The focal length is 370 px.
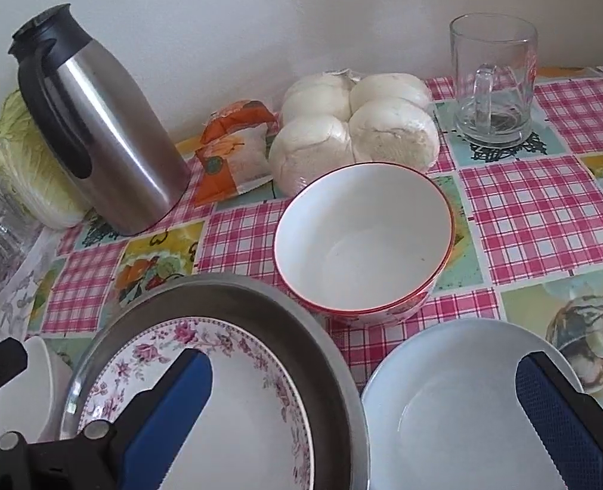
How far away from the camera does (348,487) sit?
0.135 metres

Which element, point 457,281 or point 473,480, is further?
point 457,281

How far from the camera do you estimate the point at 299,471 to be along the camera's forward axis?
158 mm

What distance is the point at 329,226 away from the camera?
0.892 ft

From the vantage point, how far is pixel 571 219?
0.755 feet

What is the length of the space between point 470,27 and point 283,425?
35.1 cm

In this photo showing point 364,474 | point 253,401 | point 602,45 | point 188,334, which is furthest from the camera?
point 602,45

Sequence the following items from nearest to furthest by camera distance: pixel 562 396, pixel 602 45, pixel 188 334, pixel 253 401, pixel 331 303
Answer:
pixel 562 396
pixel 253 401
pixel 188 334
pixel 331 303
pixel 602 45

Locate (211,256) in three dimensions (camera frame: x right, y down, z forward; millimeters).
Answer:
(-84, 10, 335)

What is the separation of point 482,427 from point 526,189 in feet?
0.658

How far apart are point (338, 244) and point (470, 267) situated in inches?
3.98

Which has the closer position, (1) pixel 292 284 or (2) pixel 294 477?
(2) pixel 294 477

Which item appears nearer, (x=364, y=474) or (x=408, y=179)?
(x=364, y=474)

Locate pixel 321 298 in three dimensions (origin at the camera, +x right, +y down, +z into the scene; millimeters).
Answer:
(13, 38, 255)

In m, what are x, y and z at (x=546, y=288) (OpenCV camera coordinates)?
(0.168, 0.031, 0.211)

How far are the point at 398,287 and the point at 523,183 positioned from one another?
0.147m

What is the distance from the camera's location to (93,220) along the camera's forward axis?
472 millimetres

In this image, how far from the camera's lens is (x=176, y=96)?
0.487 m

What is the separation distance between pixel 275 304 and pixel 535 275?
180mm

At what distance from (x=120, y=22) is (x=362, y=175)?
413 mm

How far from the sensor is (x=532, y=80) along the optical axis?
25.2cm

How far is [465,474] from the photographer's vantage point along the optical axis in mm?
150

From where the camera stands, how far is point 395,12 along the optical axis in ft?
1.258
